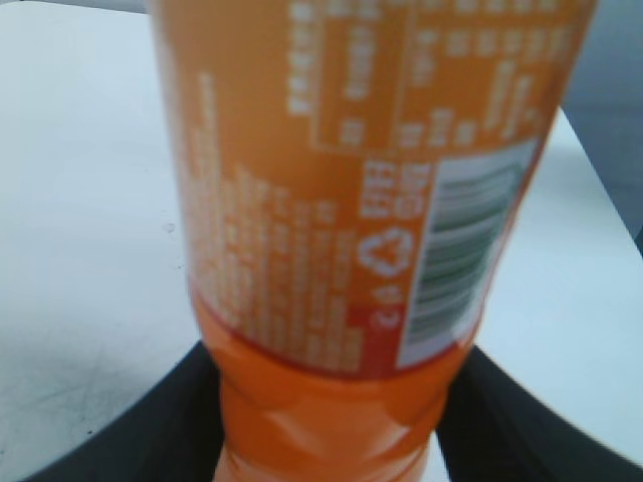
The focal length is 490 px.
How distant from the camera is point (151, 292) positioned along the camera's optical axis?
0.221 m

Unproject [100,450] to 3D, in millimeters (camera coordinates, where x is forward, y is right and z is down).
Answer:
(74, -33, 34)

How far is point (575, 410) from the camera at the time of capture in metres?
0.195

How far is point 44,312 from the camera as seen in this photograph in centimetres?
20.9

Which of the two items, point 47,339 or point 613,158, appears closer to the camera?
point 47,339

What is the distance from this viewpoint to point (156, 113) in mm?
339

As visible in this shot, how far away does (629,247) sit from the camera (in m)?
0.273

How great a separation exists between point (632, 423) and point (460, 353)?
0.451 feet

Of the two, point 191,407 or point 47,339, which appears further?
point 47,339

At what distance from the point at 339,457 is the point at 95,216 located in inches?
8.22

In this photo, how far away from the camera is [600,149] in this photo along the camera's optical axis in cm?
55.6

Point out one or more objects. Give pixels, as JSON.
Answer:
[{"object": "bottle", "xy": [352, 201]}]

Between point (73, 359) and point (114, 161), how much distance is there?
0.138m

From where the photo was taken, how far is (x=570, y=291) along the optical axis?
24.4 cm

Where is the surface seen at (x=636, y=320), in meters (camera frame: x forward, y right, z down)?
(0.233, 0.147, 0.045)

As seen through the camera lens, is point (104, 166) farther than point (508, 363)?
Yes

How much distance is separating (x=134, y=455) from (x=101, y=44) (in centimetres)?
42.3

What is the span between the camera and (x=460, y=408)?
9.8cm
